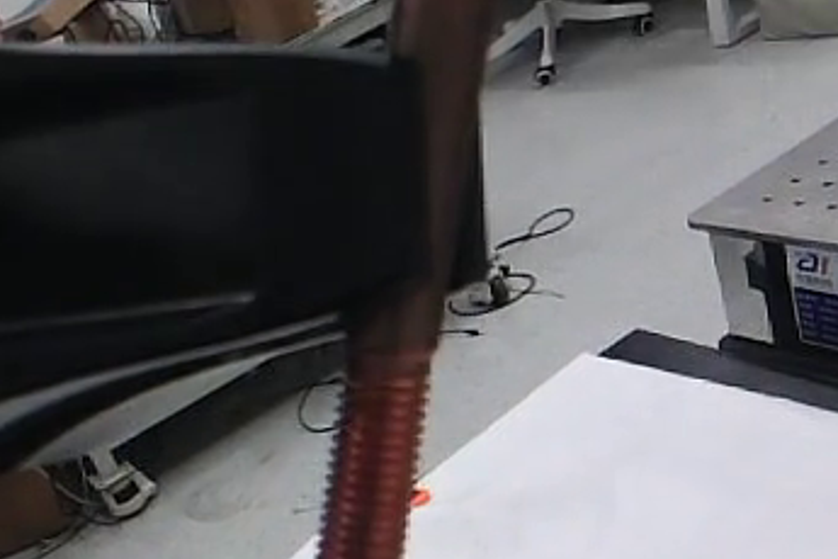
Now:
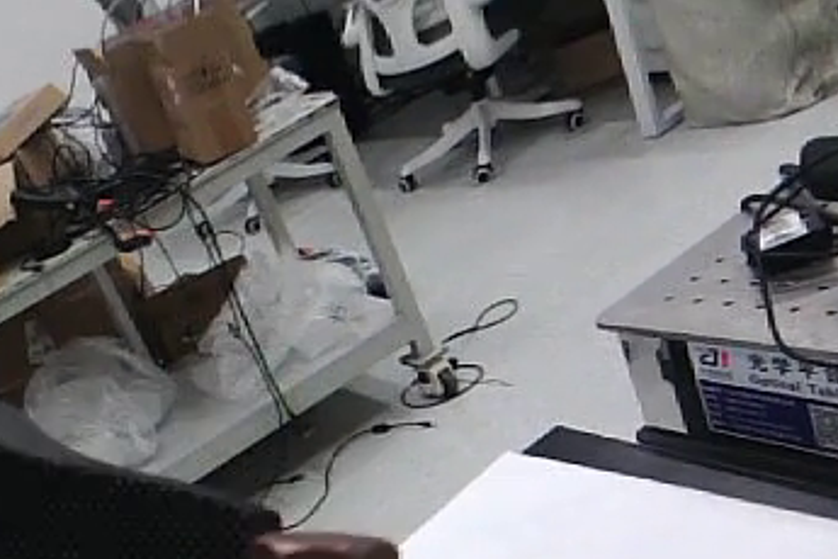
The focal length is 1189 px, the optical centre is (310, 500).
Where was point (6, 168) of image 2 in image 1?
[58, 41]
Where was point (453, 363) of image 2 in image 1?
[504, 271]
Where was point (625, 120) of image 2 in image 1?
[696, 27]
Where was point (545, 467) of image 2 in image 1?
[623, 370]
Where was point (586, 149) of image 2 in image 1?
[654, 56]
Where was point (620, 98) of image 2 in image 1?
[691, 3]
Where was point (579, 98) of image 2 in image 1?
[649, 2]
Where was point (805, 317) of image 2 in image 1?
out of view
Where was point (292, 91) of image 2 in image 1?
out of view
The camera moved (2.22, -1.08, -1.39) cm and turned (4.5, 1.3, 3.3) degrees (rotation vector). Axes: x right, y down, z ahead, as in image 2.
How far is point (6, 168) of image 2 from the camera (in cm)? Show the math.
Match in image 1: (58, 41)
Lens distortion: small
Without the rotation = (58, 41) rotated by (-4.5, -1.3, -3.3) degrees = (14, 159)
Disparity in y = 159 - 168 = -9 px, too small to triangulate
Estimated depth ≈ 189.6 cm
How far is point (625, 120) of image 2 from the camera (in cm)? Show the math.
Match in image 1: (696, 27)
Lens distortion: small
Without the rotation = (696, 27) rotated by (-4.5, -1.3, -3.3) degrees = (632, 115)
Disparity in x = 632 - 625 = 7 px, too small to triangulate
Estimated depth ≈ 283.7 cm
